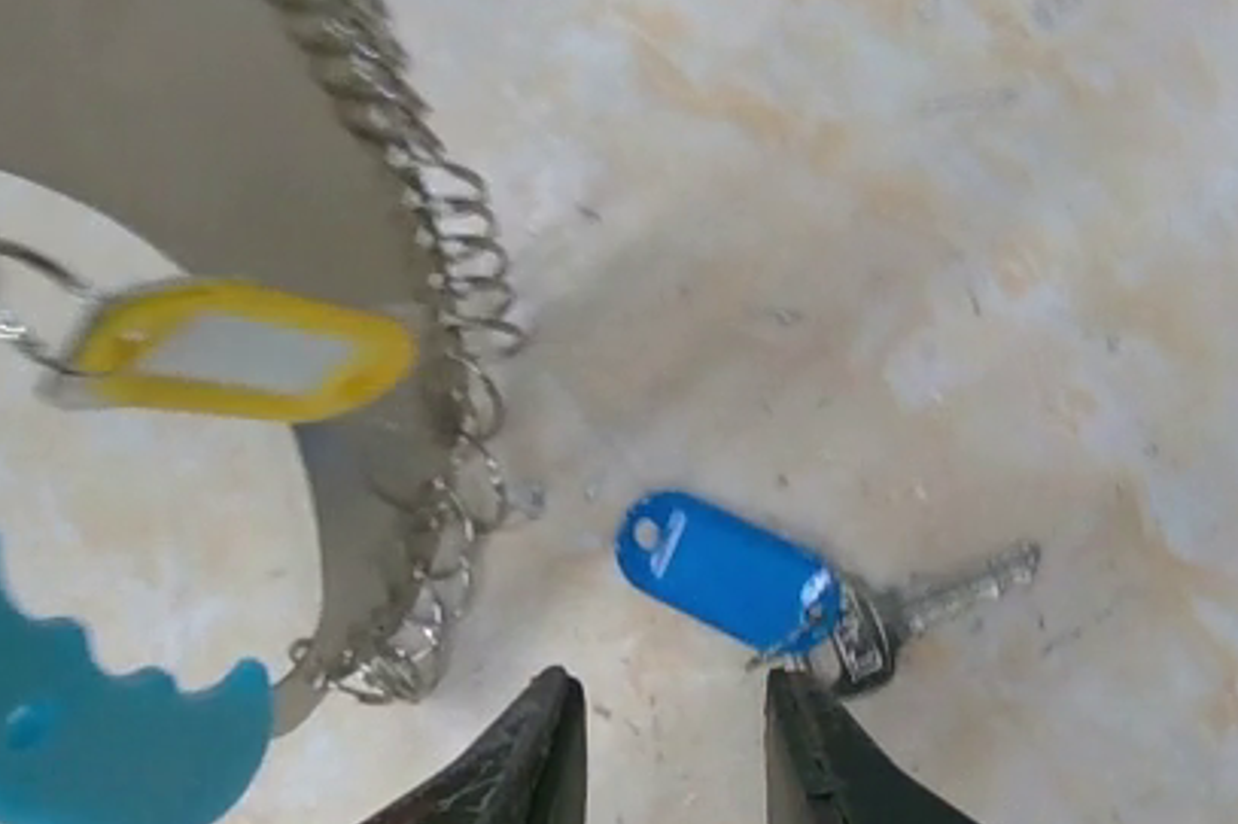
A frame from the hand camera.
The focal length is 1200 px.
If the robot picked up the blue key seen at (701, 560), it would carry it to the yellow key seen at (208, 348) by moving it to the left in the frame.
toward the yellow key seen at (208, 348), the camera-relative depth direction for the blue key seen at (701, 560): closer
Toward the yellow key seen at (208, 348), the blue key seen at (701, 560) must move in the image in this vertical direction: up.
